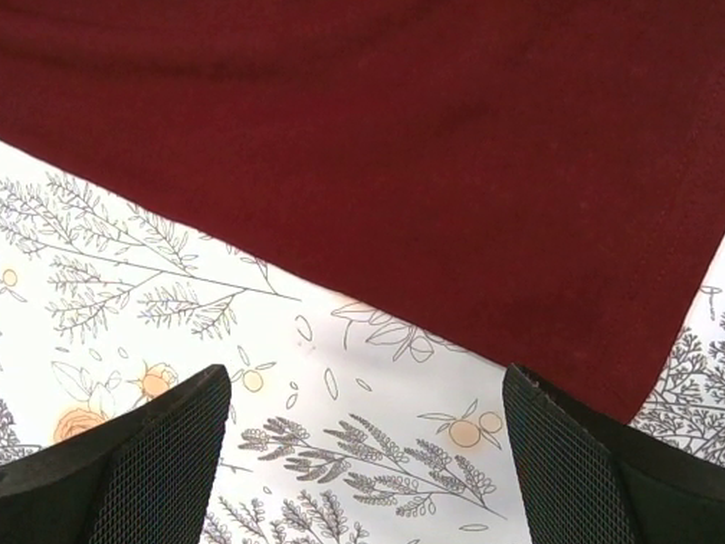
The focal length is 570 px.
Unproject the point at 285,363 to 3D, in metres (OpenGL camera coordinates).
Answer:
(-0.031, -0.037, -0.229)

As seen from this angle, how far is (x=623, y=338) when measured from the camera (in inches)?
7.49

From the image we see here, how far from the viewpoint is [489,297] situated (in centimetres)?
20.2

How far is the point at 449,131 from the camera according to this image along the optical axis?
20.1 cm

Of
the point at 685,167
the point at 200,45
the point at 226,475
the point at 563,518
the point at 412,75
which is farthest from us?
the point at 226,475

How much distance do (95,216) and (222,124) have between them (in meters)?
0.074

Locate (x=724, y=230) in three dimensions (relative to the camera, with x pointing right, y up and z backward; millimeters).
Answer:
(116, 13, -179)

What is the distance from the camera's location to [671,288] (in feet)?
0.605

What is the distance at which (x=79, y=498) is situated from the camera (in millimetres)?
73

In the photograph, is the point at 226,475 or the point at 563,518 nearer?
the point at 563,518

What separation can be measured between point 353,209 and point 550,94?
0.079 m

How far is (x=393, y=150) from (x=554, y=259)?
6.9 cm

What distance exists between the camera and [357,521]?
227 mm

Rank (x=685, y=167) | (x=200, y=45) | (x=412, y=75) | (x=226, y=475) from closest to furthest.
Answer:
(x=685, y=167) < (x=412, y=75) < (x=200, y=45) < (x=226, y=475)

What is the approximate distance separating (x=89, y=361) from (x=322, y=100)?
159 millimetres

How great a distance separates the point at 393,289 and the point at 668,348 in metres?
0.097

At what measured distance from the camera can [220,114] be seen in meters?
0.225

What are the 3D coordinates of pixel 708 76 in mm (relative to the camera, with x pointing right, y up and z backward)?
(108, 61, -176)

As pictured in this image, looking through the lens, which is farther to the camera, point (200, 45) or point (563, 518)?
point (200, 45)

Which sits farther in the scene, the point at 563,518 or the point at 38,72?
the point at 38,72

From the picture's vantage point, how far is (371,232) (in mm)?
213

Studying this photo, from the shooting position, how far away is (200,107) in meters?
0.227

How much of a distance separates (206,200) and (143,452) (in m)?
0.153
